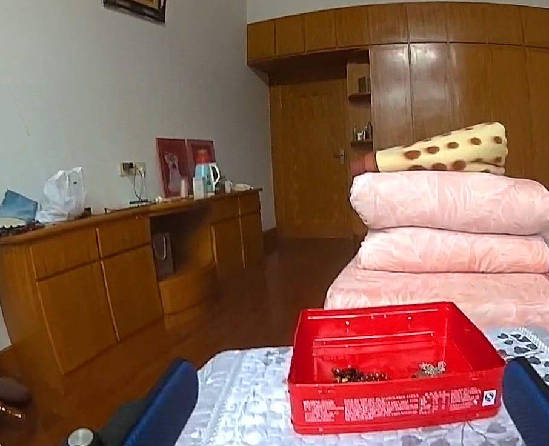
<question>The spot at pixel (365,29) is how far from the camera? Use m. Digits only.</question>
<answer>3.40</answer>
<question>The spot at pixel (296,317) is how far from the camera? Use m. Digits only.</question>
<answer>2.01</answer>
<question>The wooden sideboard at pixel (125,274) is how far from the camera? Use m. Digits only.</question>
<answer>1.76</answer>
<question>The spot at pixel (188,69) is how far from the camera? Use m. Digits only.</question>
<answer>2.99</answer>
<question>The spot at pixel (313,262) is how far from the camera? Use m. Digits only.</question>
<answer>3.21</answer>
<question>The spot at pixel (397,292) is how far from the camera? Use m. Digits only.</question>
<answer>0.98</answer>
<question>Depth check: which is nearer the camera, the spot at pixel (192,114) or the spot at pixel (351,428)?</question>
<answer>spot at pixel (351,428)</answer>
